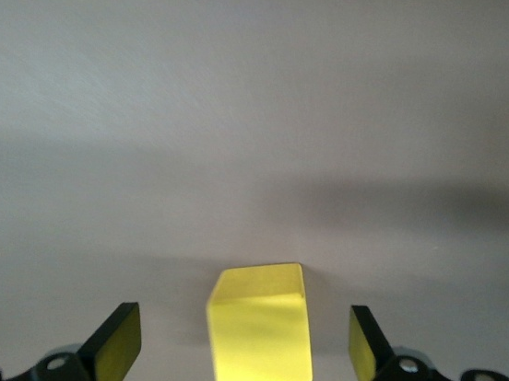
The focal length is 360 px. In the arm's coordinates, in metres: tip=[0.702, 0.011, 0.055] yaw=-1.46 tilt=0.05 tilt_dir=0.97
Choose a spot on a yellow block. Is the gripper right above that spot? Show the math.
Yellow block: pixel (258, 340)
Spot straight below the gripper: (251, 298)
Error right in the image ~ 0.003 m
Error up in the image ~ -0.021 m
Image right, in the arm's axes = (cos(yaw), sin(yaw)) = (cos(-1.46), sin(-1.46)) = (0.111, -0.994)
Image up, in the arm's axes = (-sin(yaw), cos(yaw)) = (0.994, 0.111)
Move = error right * image right + error up * image up = 0.003 * (0.111, -0.994) + (-0.021) * (0.994, 0.111) = (-0.021, -0.005) m
Target = tip + move = (0.702, 0.011) + (-0.021, -0.005) = (0.681, 0.006) m
Distance to move = sqrt((-0.021)**2 + (-0.005)**2) = 0.022 m
Lined up (within 0.02 m)? 0.022 >= 0.02, so no
